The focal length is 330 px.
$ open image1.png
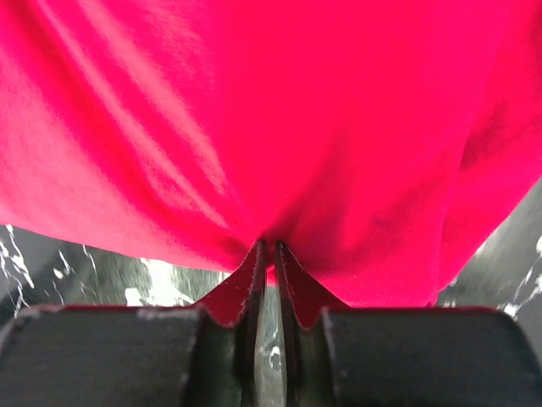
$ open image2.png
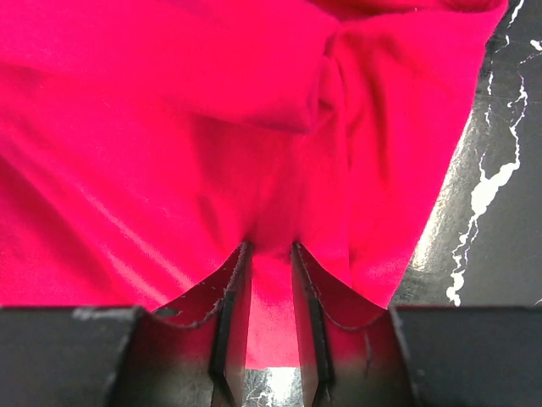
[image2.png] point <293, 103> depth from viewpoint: 12.2 cm
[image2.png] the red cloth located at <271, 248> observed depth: 14.9 cm
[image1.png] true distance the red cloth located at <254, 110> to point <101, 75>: 6.1 cm
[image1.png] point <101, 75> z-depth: 12.5 cm
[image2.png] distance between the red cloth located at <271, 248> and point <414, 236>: 6.3 cm
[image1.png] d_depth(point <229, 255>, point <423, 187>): 2.8 cm
